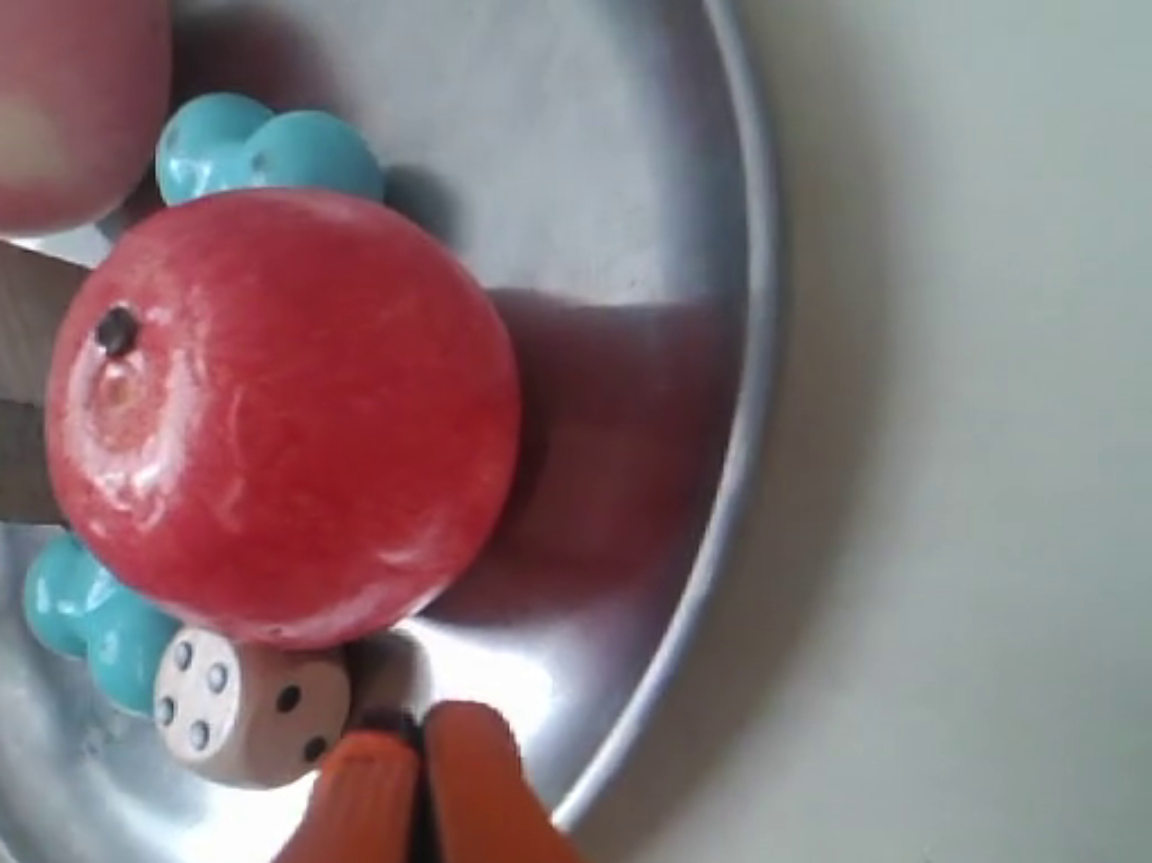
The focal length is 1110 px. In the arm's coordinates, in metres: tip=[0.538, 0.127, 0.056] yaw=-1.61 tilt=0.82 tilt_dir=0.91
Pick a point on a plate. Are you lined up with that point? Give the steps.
Plate: pixel (578, 145)
Going straight down, the gripper lands at: (731, 729)
Gap right in the picture ≈ -0.031 m
Gap up in the picture ≈ 0.106 m
Picture right, in the arm's axes = (cos(yaw), sin(yaw)) = (cos(-1.61), sin(-1.61)) = (-0.039, -0.999)
Picture up, in the arm's axes = (-sin(yaw), cos(yaw)) = (0.999, -0.039)
Move = gap right × picture right + gap up × picture up = -0.031 × (-0.039, -0.999) + 0.106 × (0.999, -0.039) = (0.107, 0.027) m
Goal = tip + move = (0.538, 0.127) + (0.107, 0.027) = (0.645, 0.154) m
Length of the move = √(0.107² + 0.027²) = 0.110 m
Lined up (within 0.02 m)? 0.110 ≥ 0.02, so no
